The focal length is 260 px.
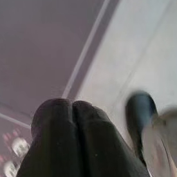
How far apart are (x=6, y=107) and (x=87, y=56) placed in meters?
0.226

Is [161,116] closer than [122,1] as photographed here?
Yes

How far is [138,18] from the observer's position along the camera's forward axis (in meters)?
0.613

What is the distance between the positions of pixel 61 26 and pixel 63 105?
54.5cm

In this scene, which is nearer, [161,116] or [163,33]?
[161,116]

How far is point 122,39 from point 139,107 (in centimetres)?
15.9

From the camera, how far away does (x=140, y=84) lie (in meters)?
0.621

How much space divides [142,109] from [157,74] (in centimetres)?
8.8

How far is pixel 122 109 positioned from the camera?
62.3 centimetres

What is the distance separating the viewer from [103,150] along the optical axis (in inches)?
2.53

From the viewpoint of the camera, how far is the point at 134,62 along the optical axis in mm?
618

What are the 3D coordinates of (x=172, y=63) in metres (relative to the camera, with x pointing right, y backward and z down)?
(0.187, -0.620, -0.056)

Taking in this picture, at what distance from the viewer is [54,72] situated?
0.610 m

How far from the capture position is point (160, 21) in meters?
0.615

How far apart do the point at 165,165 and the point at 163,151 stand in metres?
0.015

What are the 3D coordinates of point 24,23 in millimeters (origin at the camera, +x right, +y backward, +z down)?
(-152, -605, -154)

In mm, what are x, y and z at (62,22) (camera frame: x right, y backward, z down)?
(-60, -607, -152)

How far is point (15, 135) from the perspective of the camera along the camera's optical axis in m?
0.605

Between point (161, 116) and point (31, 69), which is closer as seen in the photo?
point (161, 116)

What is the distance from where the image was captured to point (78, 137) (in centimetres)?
7.0

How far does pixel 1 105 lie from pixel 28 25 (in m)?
0.201
